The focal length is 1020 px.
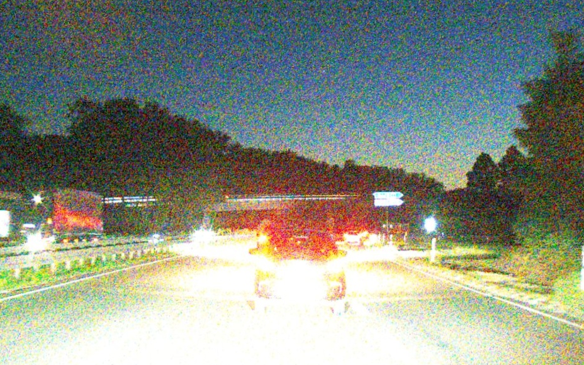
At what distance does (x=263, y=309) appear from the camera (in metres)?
16.8

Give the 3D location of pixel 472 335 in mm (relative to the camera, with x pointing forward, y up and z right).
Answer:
(14714, -2125, 2632)

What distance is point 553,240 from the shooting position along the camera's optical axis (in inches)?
1185

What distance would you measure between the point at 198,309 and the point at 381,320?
3.51 meters

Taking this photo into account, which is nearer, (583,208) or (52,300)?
(52,300)

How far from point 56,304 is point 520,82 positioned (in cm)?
1729

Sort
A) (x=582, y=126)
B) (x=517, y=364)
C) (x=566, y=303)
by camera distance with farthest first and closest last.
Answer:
1. (x=582, y=126)
2. (x=566, y=303)
3. (x=517, y=364)

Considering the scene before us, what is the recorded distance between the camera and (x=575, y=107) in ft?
92.7

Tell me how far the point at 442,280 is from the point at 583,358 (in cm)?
1783

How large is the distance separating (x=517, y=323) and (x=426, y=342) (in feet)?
11.6

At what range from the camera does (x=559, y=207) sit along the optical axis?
2957 centimetres

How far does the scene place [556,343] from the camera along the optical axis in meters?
13.7

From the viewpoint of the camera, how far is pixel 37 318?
16552mm

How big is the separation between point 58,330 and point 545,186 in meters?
18.8

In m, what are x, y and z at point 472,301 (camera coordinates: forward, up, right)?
(21.69, -2.43, 3.87)

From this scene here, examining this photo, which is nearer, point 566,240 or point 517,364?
point 517,364

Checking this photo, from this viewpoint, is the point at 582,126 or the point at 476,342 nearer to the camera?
the point at 476,342

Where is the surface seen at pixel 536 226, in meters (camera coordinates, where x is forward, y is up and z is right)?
(31.23, -1.29, 7.51)

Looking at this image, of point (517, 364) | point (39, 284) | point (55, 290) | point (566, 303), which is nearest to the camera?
point (517, 364)

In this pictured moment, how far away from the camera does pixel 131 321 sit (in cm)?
1615

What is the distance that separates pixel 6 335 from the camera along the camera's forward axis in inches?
547

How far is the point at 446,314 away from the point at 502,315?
0.99 meters

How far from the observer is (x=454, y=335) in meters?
14.8
